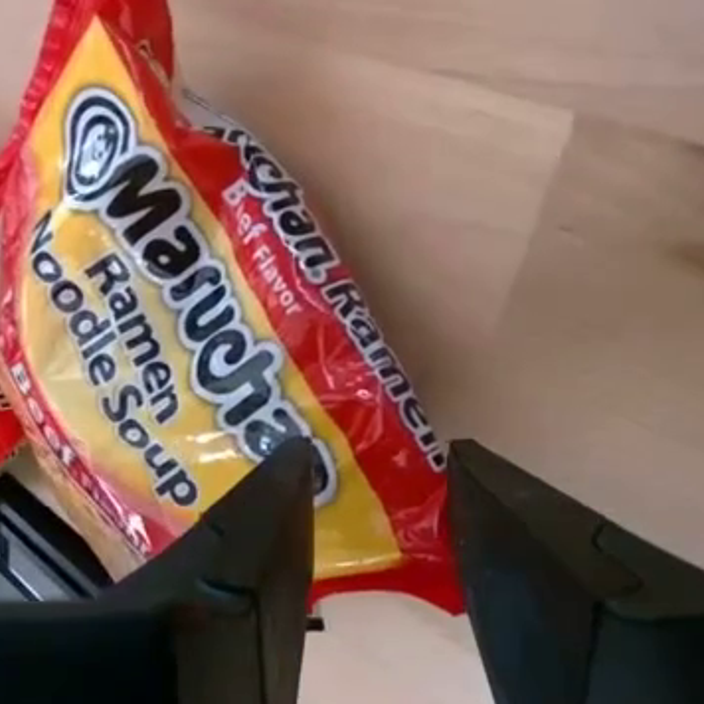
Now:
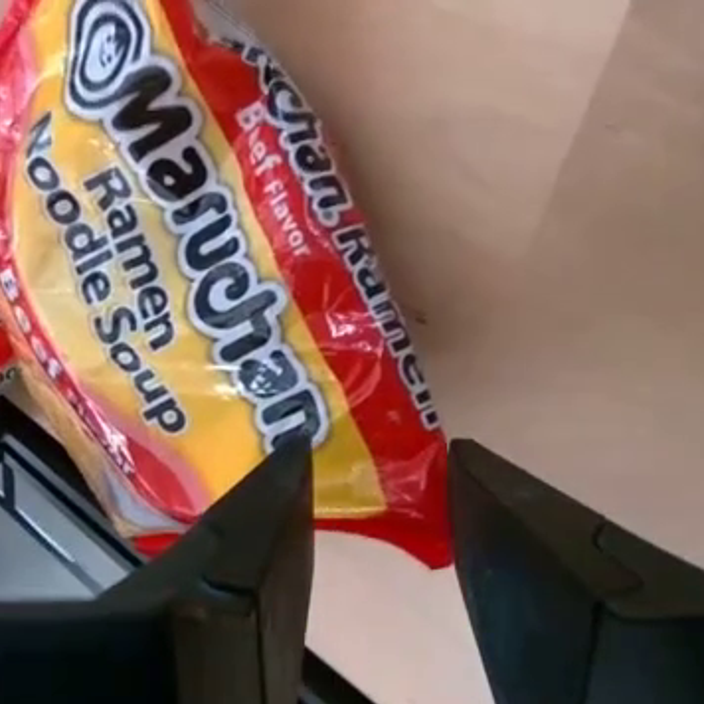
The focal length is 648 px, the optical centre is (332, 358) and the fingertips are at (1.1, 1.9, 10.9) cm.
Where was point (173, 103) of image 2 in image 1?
[161, 188]
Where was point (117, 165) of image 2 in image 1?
[115, 251]
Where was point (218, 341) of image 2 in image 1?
[221, 406]
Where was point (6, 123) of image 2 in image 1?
[14, 229]
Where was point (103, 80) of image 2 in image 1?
[96, 173]
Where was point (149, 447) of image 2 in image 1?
[164, 524]
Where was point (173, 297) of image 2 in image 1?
[175, 370]
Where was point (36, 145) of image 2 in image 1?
[39, 241]
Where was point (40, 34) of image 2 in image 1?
[39, 147]
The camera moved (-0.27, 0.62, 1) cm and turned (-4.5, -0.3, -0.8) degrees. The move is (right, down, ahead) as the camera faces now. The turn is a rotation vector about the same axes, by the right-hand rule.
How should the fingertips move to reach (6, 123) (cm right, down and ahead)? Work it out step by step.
Match in image 1: (14, 229)
Lens distortion: small
With the camera's turn undone = (14, 229) rotated by (4.5, 0.3, 0.8) degrees = (14, 171)
Disparity in y = 171 − 123 = 48 px
Pixels from centre = 171 − 358 = -187 px
Depth = (focal length × move down − pixels from centre × move ahead) / disparity = (648 × 0.62 − (-187) × 1) / 48 = (401.76 − (-187)) / 48 = 588.76 / 48 = 12.3 cm
Right of the camera = (x − centre x) × depth / focal length = (6 − 332) × 12.3 / 648 = -6.2 cm
Down from the camera = (y − centre y) × depth / focal length = (123 − 358) × 12.3 / 648 = -4.5 cm
Offset = (right, down, depth) − fingertips = (-6.2, -4.5, 12.3) − (1.1, 1.9, 10.9) = (-7.3, -6.4, 1.4) cm
Between the fingers? no
